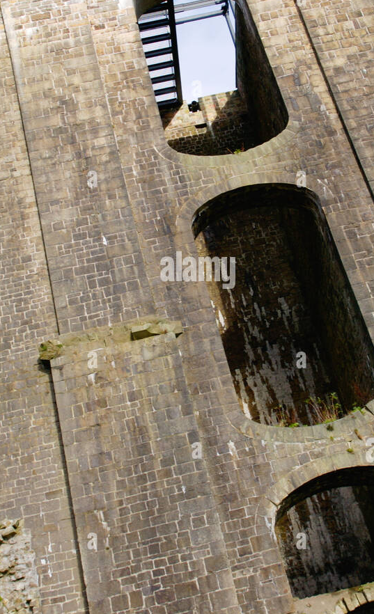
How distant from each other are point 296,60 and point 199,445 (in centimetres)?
849

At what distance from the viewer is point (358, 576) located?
14502mm

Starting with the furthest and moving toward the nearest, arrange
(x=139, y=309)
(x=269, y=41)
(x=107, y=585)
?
(x=269, y=41) > (x=139, y=309) > (x=107, y=585)

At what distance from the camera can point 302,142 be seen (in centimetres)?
1354

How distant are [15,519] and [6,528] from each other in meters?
0.19

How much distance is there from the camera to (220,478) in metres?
10.8

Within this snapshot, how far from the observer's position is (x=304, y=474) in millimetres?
10761

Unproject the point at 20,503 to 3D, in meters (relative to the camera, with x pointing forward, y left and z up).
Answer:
(10.74, 2.62, -3.10)

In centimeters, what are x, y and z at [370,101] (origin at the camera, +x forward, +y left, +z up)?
(1364, -372, 416)

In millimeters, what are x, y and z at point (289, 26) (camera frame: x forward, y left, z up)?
(14656, -2225, 6103)

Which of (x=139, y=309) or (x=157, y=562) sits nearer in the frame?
(x=157, y=562)

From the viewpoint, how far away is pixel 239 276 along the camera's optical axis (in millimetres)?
17539

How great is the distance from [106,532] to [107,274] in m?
4.51

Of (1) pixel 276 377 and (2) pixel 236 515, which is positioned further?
(1) pixel 276 377

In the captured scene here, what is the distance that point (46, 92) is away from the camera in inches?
554

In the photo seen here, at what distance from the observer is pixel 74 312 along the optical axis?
1203 centimetres

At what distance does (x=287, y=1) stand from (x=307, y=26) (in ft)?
3.24

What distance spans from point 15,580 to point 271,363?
324 inches

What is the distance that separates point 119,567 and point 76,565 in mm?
721

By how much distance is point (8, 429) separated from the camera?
1129 centimetres

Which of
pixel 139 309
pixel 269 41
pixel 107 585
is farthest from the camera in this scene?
pixel 269 41

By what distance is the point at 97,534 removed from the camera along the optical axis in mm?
10216

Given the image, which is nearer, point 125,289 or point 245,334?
point 125,289
